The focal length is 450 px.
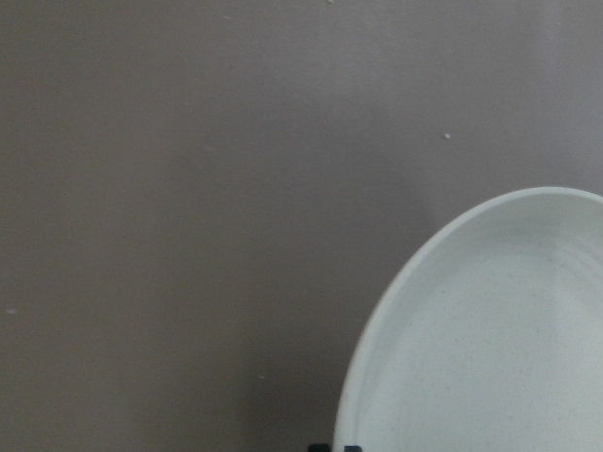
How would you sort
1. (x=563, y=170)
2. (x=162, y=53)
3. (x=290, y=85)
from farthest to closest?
(x=563, y=170)
(x=290, y=85)
(x=162, y=53)

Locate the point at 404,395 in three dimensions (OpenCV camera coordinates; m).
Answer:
(0.042, 0.069, 0.185)

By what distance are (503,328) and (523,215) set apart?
5.2cm

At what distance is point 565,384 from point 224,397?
0.162 metres

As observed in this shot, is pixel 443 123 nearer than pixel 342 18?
No

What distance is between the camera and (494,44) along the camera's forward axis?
325 mm

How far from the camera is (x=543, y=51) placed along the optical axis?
348 millimetres

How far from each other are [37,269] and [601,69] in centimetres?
43.7

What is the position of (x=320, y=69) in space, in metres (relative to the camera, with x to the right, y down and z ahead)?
(0.011, -0.090, 0.260)

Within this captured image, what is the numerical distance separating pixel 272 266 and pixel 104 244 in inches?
3.19

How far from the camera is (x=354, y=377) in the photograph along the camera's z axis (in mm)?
167

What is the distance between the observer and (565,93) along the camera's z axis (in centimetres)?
35.5

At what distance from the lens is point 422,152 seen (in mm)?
287

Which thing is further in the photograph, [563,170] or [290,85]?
[563,170]

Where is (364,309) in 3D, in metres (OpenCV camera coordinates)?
(0.036, 0.048, 0.258)

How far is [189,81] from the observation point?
227 millimetres

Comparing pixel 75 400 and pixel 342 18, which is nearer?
pixel 75 400

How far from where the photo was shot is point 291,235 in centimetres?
24.3

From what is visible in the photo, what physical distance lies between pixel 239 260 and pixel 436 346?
0.335 ft

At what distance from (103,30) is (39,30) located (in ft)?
0.088

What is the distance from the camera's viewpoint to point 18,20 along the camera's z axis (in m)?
0.197

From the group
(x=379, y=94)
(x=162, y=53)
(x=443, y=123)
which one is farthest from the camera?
(x=443, y=123)

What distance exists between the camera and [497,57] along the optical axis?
32.4 centimetres
